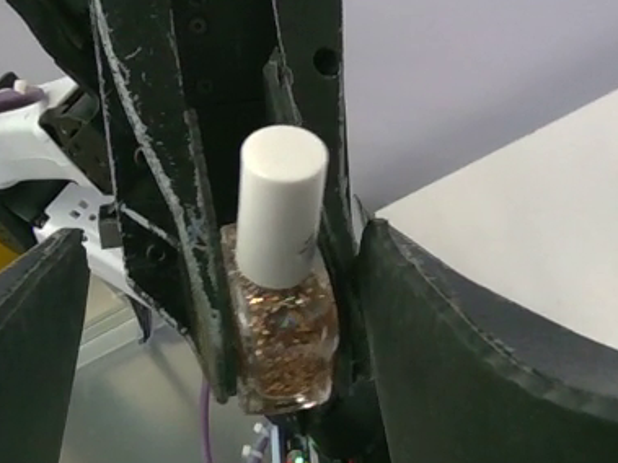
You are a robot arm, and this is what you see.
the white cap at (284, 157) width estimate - 0.6 inches.
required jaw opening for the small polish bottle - 0.8 inches.
